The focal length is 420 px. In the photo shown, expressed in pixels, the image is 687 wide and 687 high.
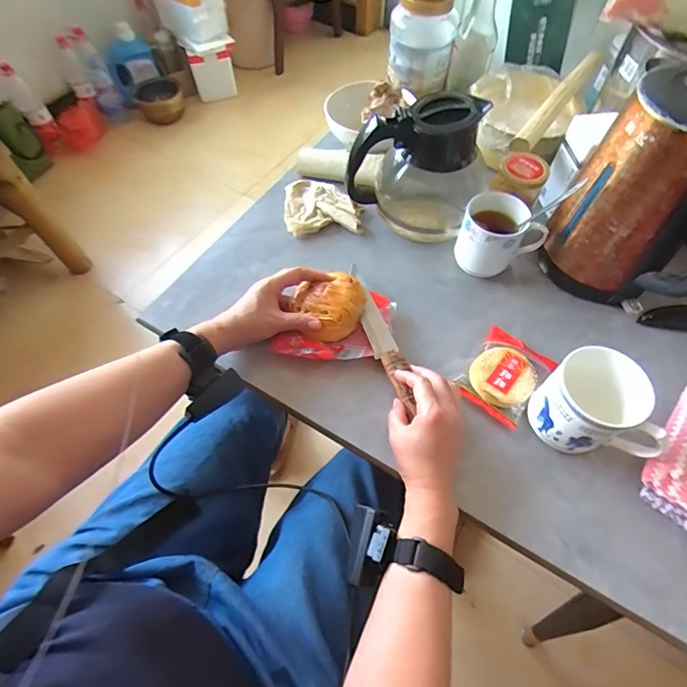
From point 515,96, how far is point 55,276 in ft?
4.32

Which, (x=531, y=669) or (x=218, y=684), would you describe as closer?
(x=218, y=684)

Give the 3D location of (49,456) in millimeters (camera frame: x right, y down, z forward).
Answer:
(-257, 98, 366)

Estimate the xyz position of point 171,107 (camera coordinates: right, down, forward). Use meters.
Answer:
(-0.620, -0.847, 1.503)

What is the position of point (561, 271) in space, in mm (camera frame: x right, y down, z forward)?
(286, -95, 549)

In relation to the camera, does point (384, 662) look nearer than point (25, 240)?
Yes

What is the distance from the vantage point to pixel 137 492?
1.576 feet

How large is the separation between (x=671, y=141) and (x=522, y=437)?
323mm

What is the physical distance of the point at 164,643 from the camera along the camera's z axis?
1.150 feet

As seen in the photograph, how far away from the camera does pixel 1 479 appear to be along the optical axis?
35.7 centimetres

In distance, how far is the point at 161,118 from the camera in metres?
1.55

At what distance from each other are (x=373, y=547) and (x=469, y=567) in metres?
0.68

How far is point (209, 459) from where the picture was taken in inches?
20.76

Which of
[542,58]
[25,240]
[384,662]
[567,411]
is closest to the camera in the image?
[384,662]

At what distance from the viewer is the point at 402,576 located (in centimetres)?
35.8

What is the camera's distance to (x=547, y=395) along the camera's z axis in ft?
1.43

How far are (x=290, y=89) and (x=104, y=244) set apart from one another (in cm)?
96.5

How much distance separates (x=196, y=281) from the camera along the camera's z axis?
565mm

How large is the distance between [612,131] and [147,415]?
0.56 m

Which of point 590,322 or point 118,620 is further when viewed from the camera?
point 590,322

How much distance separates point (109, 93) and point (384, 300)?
52.86 inches

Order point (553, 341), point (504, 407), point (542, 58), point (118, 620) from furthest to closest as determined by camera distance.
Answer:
point (542, 58) > point (553, 341) > point (504, 407) > point (118, 620)

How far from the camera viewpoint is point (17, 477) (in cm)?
36.0
